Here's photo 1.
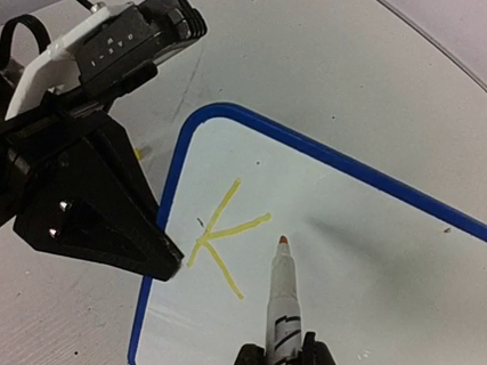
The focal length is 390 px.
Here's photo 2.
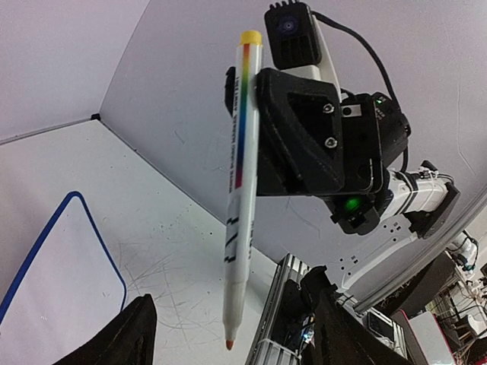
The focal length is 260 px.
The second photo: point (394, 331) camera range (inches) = 26.8
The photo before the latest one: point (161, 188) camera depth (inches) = 14.1
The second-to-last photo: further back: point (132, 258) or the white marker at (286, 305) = point (132, 258)
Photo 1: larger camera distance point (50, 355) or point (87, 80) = point (50, 355)
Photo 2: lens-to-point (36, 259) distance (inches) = 6.8
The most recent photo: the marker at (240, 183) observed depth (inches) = 3.6
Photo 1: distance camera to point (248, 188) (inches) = 6.3
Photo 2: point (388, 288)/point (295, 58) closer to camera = point (295, 58)
